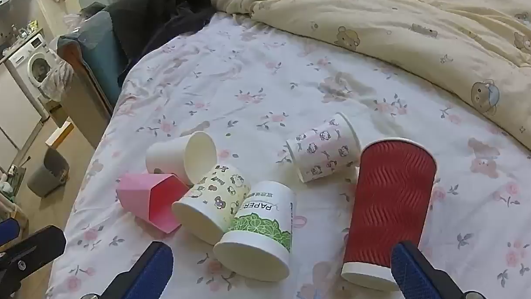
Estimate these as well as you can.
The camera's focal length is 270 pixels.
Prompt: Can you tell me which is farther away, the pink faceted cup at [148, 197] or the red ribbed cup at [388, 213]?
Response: pink faceted cup

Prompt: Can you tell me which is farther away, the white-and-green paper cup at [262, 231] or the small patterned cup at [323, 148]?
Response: small patterned cup

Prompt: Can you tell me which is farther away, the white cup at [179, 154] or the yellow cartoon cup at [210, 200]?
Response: white cup

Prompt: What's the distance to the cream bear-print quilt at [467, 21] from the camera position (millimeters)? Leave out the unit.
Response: 423

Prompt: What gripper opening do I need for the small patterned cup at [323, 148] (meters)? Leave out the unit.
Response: 0.075

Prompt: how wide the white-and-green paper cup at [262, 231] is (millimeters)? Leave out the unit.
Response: 57

